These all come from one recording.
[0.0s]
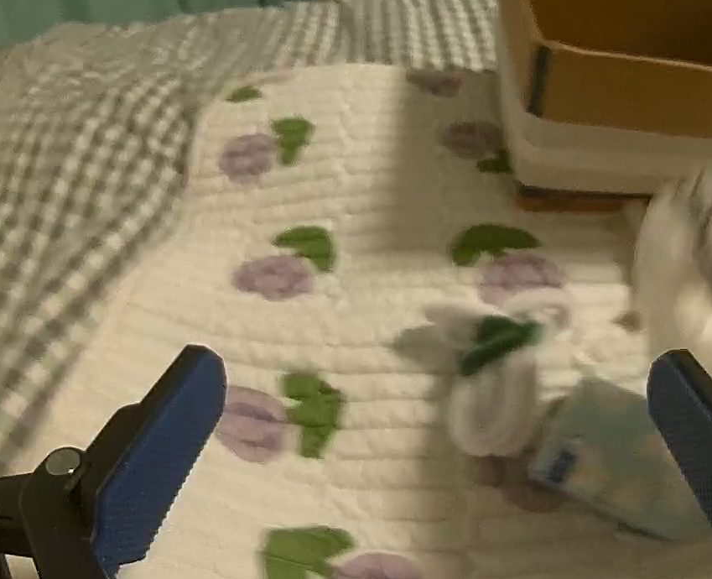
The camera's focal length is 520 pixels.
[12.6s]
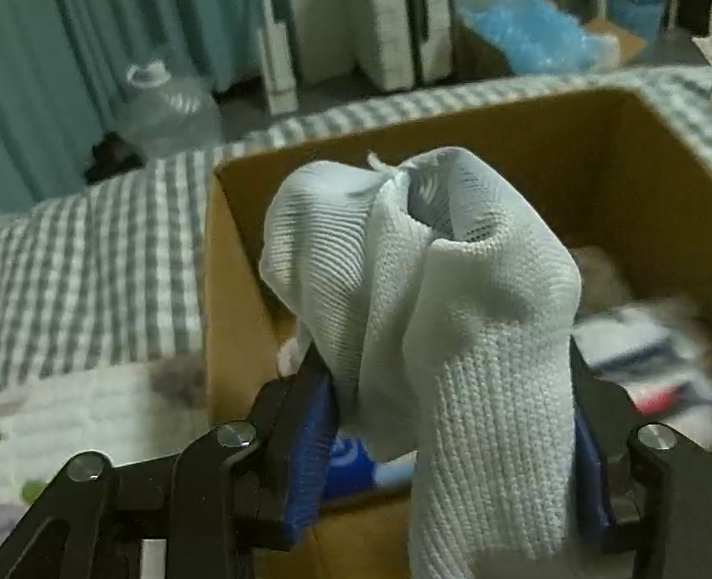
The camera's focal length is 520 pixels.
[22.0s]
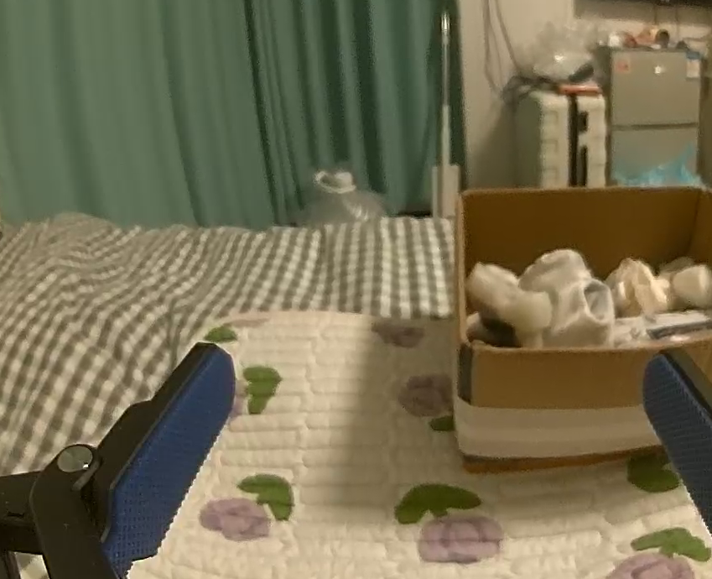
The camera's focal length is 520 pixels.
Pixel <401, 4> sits 191 centimetres from the camera.
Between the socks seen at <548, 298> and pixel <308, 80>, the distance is 197 centimetres.
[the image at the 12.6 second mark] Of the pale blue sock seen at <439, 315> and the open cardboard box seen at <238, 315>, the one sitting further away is the open cardboard box.
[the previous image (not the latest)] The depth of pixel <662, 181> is 23 centimetres.
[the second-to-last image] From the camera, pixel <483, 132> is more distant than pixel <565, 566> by 16 centimetres.
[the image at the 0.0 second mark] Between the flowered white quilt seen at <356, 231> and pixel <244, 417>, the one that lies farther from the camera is the flowered white quilt seen at <356, 231>.
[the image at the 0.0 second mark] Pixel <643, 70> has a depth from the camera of 20 centimetres.
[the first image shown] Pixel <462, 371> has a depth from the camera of 22 centimetres.
